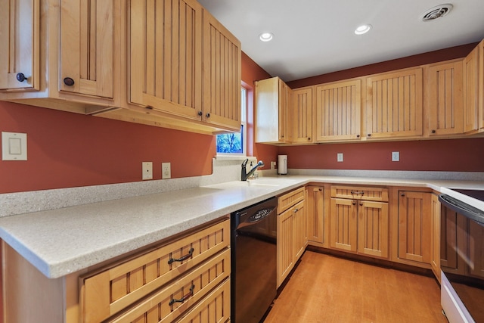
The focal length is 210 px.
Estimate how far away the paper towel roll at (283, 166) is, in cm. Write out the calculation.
Opposite edges: (282, 154), (282, 174)
True span: about 30.7 cm
Span in pixels = 174 - 154 = 20 px
Distance = focal length * true span / span in pixels = 210 * 30.7 / 20 = 322.4 cm
